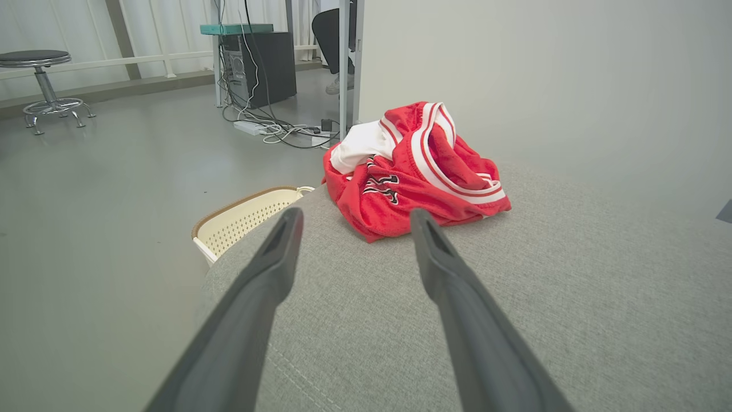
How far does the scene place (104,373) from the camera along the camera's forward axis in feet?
1.53

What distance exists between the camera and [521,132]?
74.6 centimetres

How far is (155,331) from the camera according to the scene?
0.54 metres

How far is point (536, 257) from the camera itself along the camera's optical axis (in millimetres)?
257

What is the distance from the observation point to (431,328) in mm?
207

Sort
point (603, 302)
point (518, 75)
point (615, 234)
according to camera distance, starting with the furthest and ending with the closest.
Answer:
point (518, 75)
point (615, 234)
point (603, 302)

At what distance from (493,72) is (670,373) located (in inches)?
28.58

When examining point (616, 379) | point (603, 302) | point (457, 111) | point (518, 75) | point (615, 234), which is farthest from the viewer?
point (457, 111)

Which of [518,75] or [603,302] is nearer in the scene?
[603,302]

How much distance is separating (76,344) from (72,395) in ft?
0.36

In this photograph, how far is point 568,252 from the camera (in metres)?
0.26

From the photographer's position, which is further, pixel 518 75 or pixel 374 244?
pixel 518 75

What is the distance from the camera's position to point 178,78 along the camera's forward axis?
5.977ft

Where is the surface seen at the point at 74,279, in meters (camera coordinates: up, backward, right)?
(-0.188, -0.620, -0.676)

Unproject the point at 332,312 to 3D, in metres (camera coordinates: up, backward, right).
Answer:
(-0.089, -0.219, -0.025)

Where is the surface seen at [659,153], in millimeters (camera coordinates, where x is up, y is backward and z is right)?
(102, -589, 652)

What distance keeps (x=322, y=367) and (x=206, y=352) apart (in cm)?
15.3

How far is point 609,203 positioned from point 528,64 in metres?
0.49

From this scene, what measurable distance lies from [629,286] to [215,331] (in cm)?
31.3

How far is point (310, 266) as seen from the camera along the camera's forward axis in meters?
0.26

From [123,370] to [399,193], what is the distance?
1.909ft

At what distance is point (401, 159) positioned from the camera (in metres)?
0.30

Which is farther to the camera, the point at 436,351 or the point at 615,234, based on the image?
the point at 615,234
